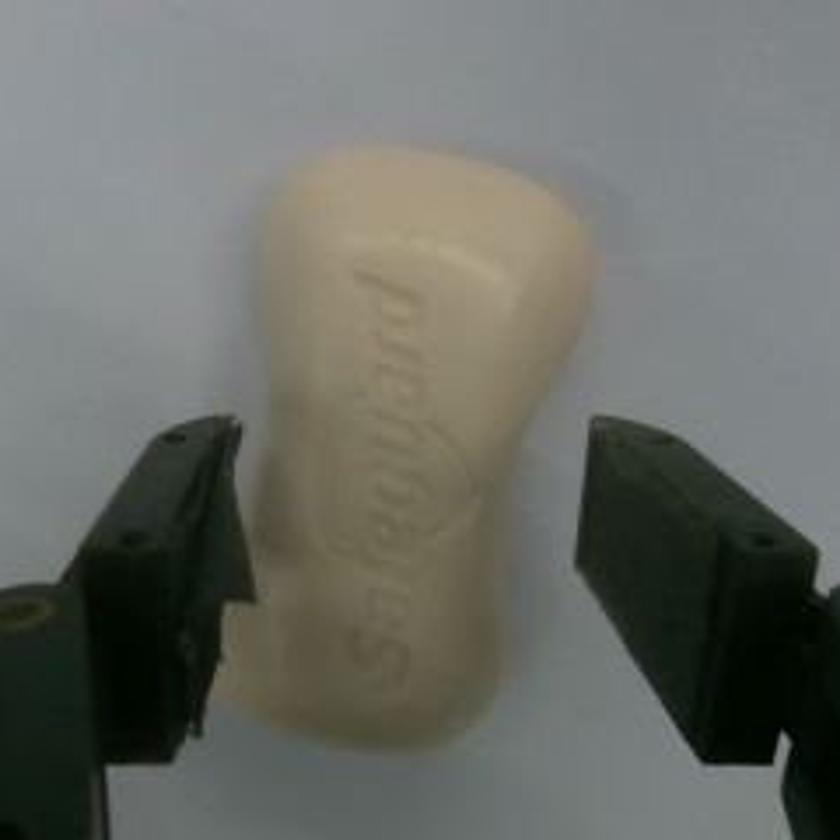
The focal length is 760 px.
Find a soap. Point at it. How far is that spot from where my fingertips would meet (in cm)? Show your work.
Where the fingertips would meet: pixel (398, 463), depth ≈ 11.2 cm
Soap: pixel (425, 253), depth ≈ 11.1 cm
Ahead = object depth - fingertip depth = 11.1 - 11.2 = -0.1 cm
Right of the fingertips ≈ 0.4 cm
Down from the fingertips ≈ -3.1 cm
Straight-line distance = sqrt(ahead^2 + right^2 + down^2) = sqrt((-0.1)^2 + 0.4^2 + (-3.1)^2) = 3.1 cm
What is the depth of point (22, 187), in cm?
13.7
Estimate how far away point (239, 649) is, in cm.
11.0
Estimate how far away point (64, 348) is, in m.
0.142
